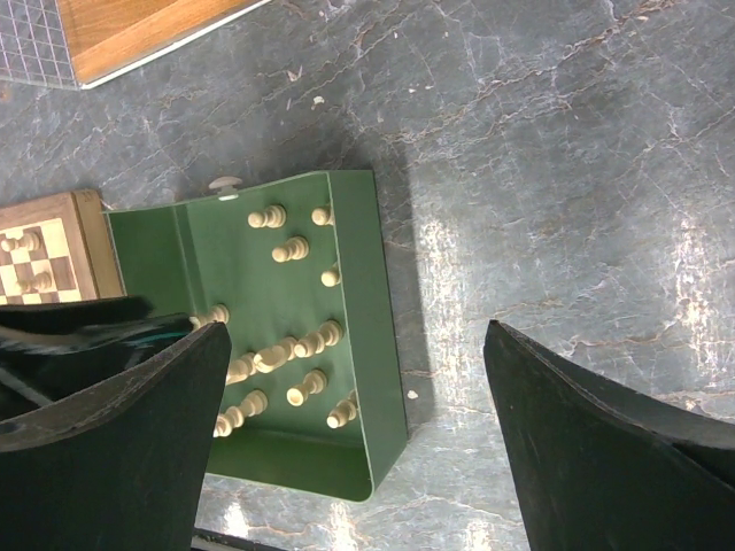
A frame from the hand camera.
Query: which is closer to the gripper's fingertips, the green tray at column 196, row 263 or the pale pawn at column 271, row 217? give the object's name.
Result: the pale pawn
Query: In image coordinates, is the board at column 61, row 217 located right or left of the green tray at column 196, row 263?
Result: left
